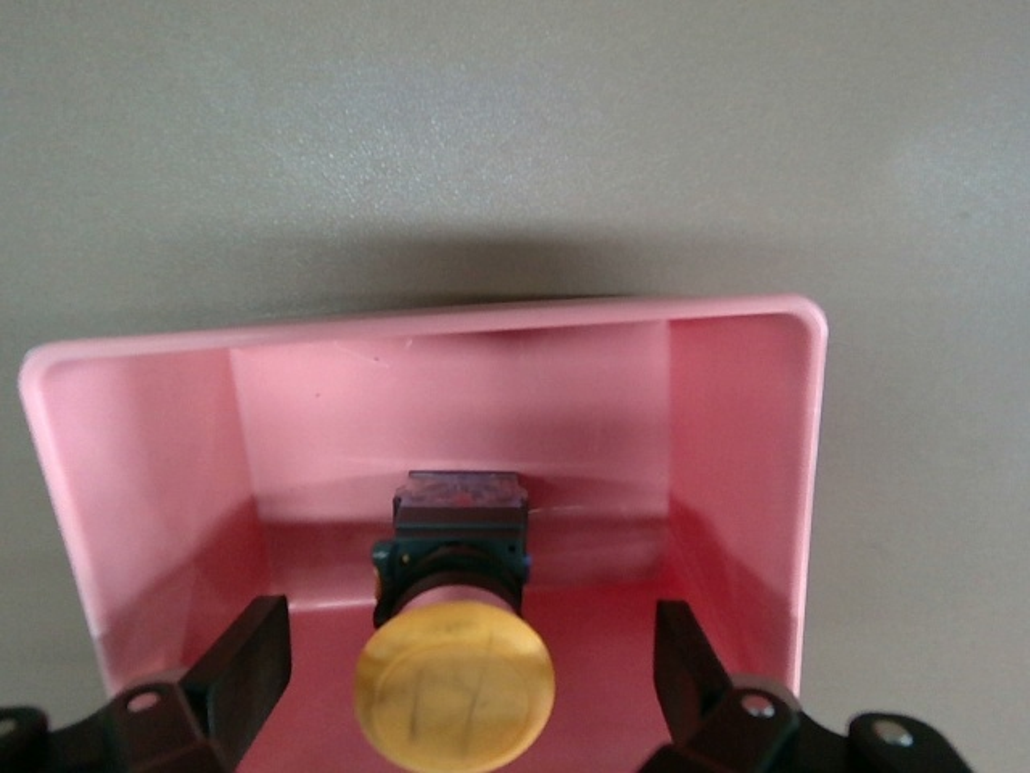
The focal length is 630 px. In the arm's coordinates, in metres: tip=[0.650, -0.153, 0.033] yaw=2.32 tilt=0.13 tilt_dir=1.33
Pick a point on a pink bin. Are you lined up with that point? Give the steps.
Pink bin: at (741, 467)
Where the gripper would land: (478, 615)
Error right in the picture ≈ 0.066 m
Error up in the picture ≈ 0.041 m
Picture right, in the arm's axes = (cos(yaw), sin(yaw)) = (cos(2.32), sin(2.32)) = (-0.681, 0.732)
Picture up, in the arm's axes = (-sin(yaw), cos(yaw)) = (-0.732, -0.681)
Move = error right × picture right + error up × picture up = 0.066 × (-0.681, 0.732) + 0.041 × (-0.732, -0.681) = (-0.075, 0.020) m
Target = tip + move = (0.650, -0.153) + (-0.075, 0.020) = (0.575, -0.133) m
Distance to move = √((-0.075)² + 0.020²) = 0.078 m
Lined up (within 0.02 m)? 0.078 ≥ 0.02, so no
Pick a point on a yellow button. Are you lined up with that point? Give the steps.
Yellow button: at (453, 693)
Where the gripper would land: (478, 615)
Error right in the picture ≈ -0.005 m
Error up in the picture ≈ 0.014 m (measured parallel to the ground, though from here the point appears below the landing spot)
Picture right, in the arm's axes = (cos(yaw), sin(yaw)) = (cos(2.32), sin(2.32)) = (-0.681, 0.732)
Picture up, in the arm's axes = (-sin(yaw), cos(yaw)) = (-0.732, -0.681)
Move = error right × picture right + error up × picture up = -0.005 × (-0.681, 0.732) + 0.014 × (-0.732, -0.681) = (-0.007, -0.013) m
Target = tip + move = (0.650, -0.153) + (-0.007, -0.013) = (0.643, -0.166) m
Distance to move = √((-0.007)² + (-0.013)²) = 0.015 m
Lined up (within 0.02 m)? 0.015 < 0.02, so yes
